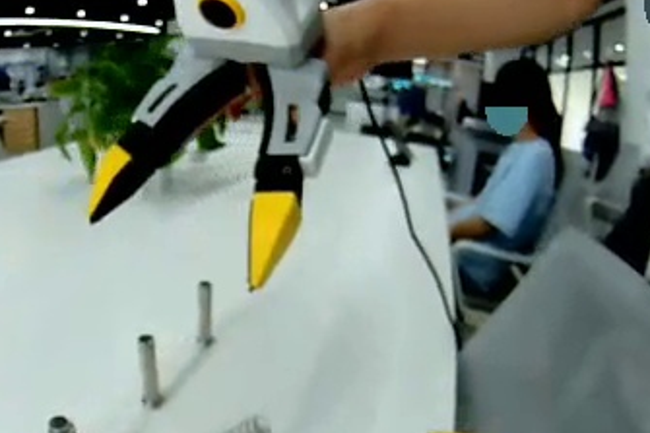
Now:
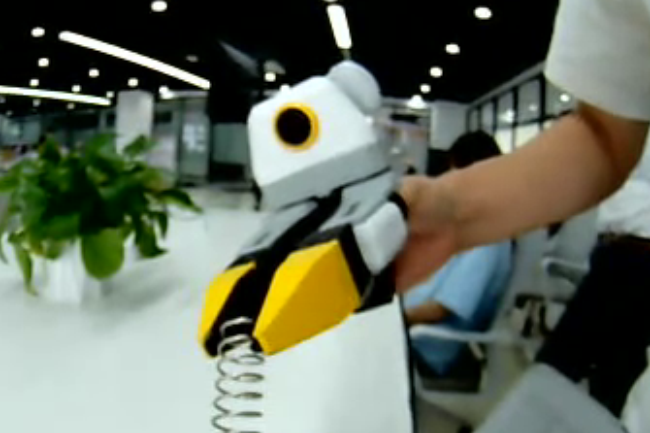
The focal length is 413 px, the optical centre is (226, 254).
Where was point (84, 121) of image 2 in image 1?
[133, 49]
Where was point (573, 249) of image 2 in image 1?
[617, 191]
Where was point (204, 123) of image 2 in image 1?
hidden
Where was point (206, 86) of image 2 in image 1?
hidden
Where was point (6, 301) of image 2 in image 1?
[69, 195]
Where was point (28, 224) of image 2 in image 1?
[92, 119]
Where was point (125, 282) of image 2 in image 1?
[185, 177]
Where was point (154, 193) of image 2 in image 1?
hidden
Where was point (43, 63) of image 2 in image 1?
out of view
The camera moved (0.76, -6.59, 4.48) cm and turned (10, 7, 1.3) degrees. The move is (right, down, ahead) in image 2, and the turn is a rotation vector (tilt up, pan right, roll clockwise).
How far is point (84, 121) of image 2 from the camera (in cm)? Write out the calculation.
Same point in image 1: (133, 49)
Lens distortion: too large to triangulate
Depth ≈ 548.1 cm
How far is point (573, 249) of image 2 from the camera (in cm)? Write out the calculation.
Same point in image 1: (617, 191)
Lens distortion: too large to triangulate
Depth ≈ 167.1 cm
